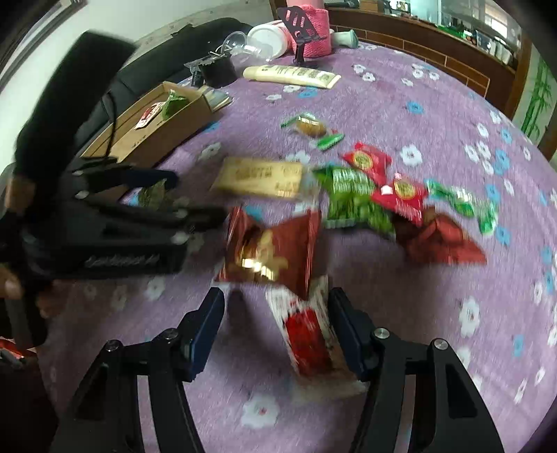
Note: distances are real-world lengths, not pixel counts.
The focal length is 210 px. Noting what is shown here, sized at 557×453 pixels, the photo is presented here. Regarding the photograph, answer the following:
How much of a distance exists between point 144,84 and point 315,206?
4.154ft

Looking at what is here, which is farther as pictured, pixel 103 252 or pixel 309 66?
pixel 309 66

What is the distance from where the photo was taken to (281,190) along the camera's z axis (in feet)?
0.50

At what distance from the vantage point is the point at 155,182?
16.7 cm

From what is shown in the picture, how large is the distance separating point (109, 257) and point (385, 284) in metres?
0.15

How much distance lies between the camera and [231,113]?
23.4 cm

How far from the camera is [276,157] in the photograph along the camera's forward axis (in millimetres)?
180

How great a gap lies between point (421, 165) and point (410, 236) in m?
0.09

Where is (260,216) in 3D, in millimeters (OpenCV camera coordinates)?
(-11, -13, 155)

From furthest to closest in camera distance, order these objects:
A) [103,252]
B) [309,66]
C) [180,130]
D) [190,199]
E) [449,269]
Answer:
[309,66]
[180,130]
[190,199]
[449,269]
[103,252]

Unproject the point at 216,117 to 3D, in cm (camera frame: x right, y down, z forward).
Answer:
(-7.6, -15.0, 23.7)

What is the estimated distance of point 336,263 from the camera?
129 mm

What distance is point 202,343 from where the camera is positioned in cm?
7.4

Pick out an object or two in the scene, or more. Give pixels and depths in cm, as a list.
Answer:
- red-and-white wafer packet [310,335]: 9.7 cm

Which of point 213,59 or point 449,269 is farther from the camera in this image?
point 213,59

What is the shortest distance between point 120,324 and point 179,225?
11.9cm

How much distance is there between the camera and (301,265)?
4.26 inches

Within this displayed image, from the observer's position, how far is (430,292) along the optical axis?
107mm
